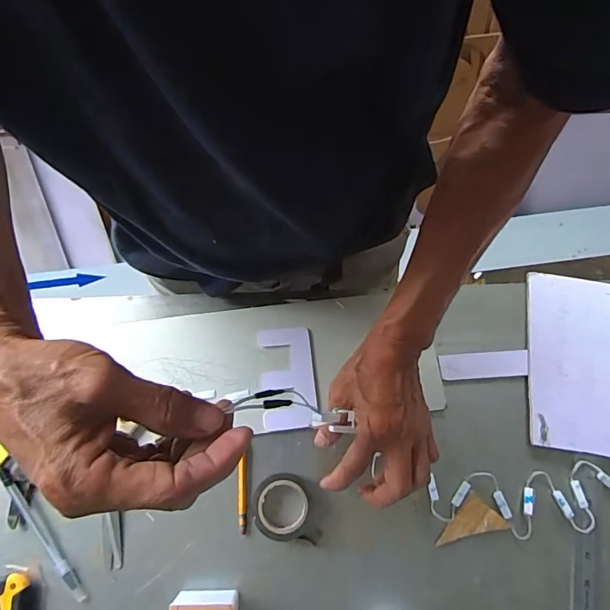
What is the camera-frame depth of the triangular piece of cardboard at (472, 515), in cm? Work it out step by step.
Edges: (480, 497), (437, 546)
Physical size across the line of sight ≈ 6.6 cm
Apparent size = sqrt((480 - 437)^2 + (546 - 497)^2) = 65 px
Focal length ≈ 450 px
Distance = focal length * physical size / apparent size = 450 * 6.6 / 65 = 45.7 cm
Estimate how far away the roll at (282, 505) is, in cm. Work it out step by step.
Edges: (283, 473), (283, 541)
Physical size across the line of sight ≈ 6.8 cm
Apparent size = 541 - 473 = 68 px
Distance = focal length * physical size / apparent size = 450 * 6.8 / 68 = 45.0 cm
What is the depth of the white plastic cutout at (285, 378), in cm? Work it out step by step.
Edges: (282, 328), (292, 429)
Physical size across the line of sight ≈ 11.1 cm
Apparent size = sqrt((292 - 282)^2 + (429 - 328)^2) = 101 px
Distance = focal length * physical size / apparent size = 450 * 11.1 / 101 = 49.5 cm
